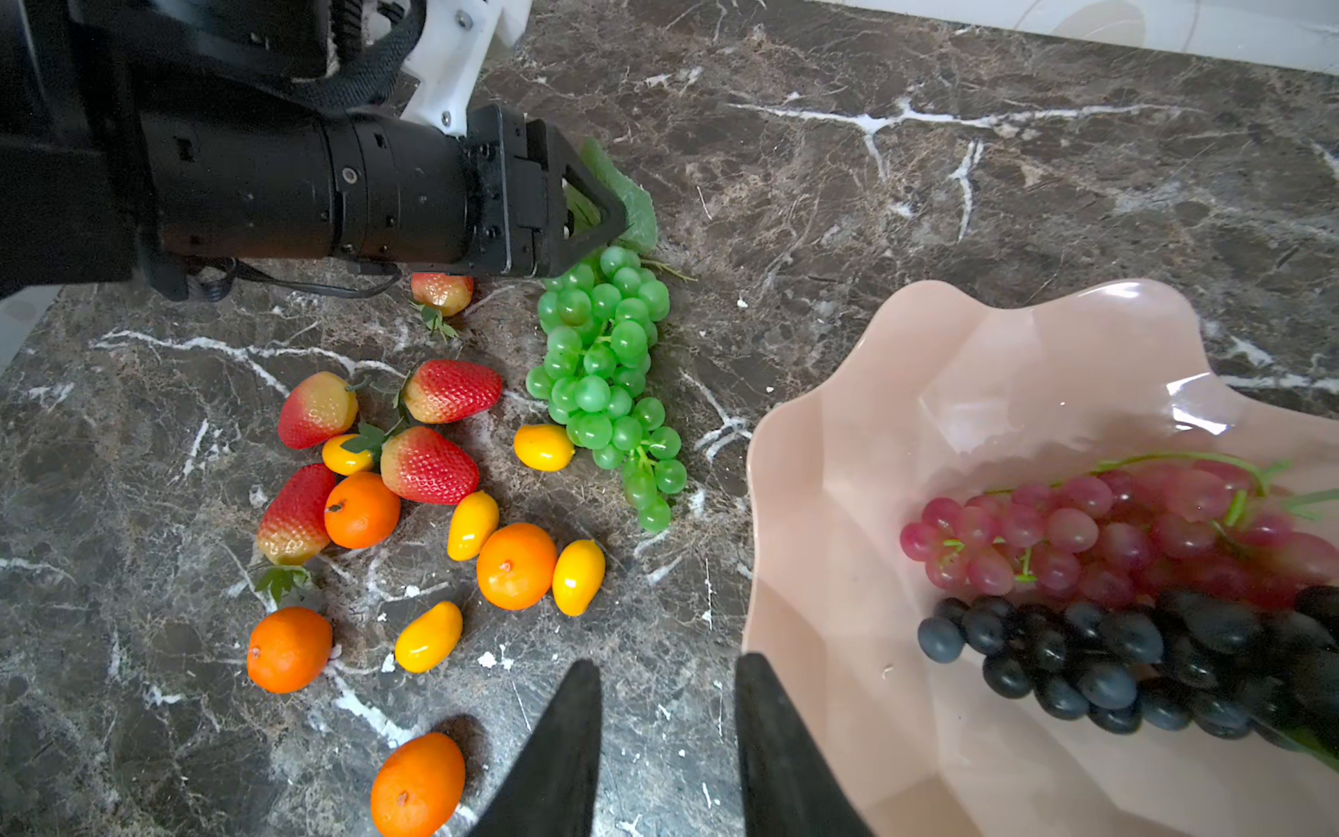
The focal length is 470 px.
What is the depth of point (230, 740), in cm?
28.4
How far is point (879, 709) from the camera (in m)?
0.211
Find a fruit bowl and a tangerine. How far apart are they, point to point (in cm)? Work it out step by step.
Fruit bowl: at (973, 396), depth ≈ 24.0 cm
Tangerine: at (518, 556), depth ≈ 25.3 cm
Difference across the image ≈ 25.1 cm
Depth difference = 25.3 - 24.0 = 1.3 cm
Total distance = √(difference across the image² + depth difference²) = √(25.1² + 1.3²) = 25.1 cm
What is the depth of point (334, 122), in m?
0.172
